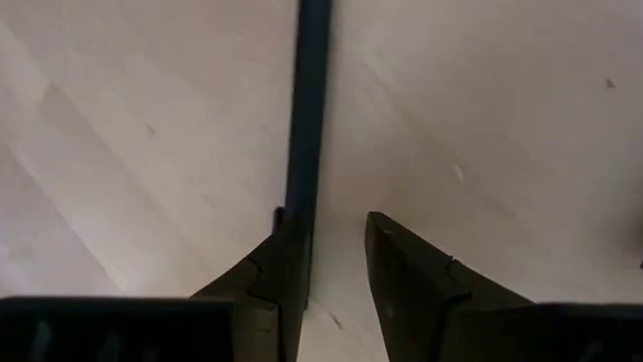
From the camera's perspective on the wrist, up or down to point at the dark pen at pixel column 306, row 107?
Answer: Up
need to line the fingers up with the dark pen at pixel column 306, row 107, which way, left or right?
Answer: Left
Please report the distance between the lens and the dark pen at pixel column 306, row 107.
Answer: 4 inches
